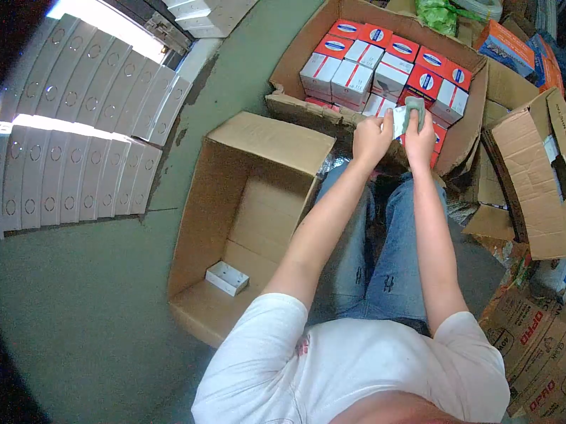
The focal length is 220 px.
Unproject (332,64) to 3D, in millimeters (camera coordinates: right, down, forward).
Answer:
(158, -539, 643)

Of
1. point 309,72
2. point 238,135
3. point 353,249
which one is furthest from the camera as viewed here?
point 309,72

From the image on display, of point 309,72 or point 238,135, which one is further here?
point 309,72

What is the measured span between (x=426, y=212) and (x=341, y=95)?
60.0 centimetres

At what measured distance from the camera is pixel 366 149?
36.2cm

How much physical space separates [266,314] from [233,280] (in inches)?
23.59

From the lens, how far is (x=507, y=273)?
2.271 feet

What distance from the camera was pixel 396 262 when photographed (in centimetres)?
40.8

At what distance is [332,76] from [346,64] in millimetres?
77

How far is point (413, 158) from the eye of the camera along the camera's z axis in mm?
336

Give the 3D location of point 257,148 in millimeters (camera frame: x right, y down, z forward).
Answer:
(-55, -133, 443)

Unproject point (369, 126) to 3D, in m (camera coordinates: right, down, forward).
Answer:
(0.161, -0.166, 0.370)

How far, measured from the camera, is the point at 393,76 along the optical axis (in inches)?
23.35

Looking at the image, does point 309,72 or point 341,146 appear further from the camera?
point 309,72

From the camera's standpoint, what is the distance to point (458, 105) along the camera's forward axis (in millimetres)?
522

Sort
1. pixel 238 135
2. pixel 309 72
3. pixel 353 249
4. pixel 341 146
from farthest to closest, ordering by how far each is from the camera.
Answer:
pixel 309 72 > pixel 341 146 > pixel 238 135 > pixel 353 249

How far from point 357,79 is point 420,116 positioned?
40.5 centimetres

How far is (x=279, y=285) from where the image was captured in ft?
0.985

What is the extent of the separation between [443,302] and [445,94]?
0.724m

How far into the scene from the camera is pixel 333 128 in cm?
56.9

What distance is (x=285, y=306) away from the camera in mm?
253

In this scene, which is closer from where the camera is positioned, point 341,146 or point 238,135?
point 238,135

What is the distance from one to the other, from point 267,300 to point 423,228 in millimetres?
289
